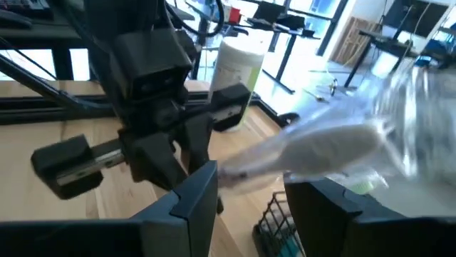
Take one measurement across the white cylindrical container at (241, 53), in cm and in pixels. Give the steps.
True span: about 10.0 cm
Opposite edges: (215, 65), (258, 75)
Apparent span = sqrt((258 - 215)^2 + (75 - 65)^2) = 44 px
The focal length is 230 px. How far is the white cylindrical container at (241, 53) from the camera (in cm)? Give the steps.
Distance = focal length * true span / apparent span = 230 * 10.0 / 44 = 52.3 cm
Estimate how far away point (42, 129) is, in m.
0.448
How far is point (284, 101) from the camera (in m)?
2.844
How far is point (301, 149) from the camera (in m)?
0.075
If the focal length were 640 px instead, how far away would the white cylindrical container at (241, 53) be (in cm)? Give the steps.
Distance = focal length * true span / apparent span = 640 * 10.0 / 44 = 145.5 cm
